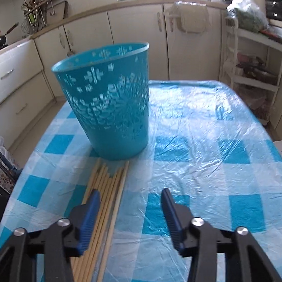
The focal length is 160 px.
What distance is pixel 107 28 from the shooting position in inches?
33.47

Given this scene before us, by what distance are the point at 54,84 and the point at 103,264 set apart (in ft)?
4.993

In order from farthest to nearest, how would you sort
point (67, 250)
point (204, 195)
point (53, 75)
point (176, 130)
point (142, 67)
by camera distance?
point (53, 75)
point (176, 130)
point (204, 195)
point (142, 67)
point (67, 250)

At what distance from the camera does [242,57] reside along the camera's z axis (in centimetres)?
72.4

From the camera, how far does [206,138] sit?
260 mm

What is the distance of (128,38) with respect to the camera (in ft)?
2.939

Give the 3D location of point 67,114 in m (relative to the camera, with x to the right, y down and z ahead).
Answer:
(-0.187, -0.073, 0.366)

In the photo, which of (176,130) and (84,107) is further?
(176,130)

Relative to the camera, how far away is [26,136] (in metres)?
1.070

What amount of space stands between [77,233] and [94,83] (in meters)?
0.133

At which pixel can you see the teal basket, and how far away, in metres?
(110, 104), 0.167 metres

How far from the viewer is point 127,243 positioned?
148mm

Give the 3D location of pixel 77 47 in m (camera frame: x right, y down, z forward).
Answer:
(-0.468, -0.737, 0.972)

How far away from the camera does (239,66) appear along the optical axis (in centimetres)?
69.0

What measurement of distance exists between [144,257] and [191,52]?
42.88 inches

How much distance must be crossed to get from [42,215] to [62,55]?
4.204 ft

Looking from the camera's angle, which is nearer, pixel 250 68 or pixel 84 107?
pixel 84 107

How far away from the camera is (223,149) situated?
237 millimetres

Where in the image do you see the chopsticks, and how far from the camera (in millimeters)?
[102, 213], 176 millimeters
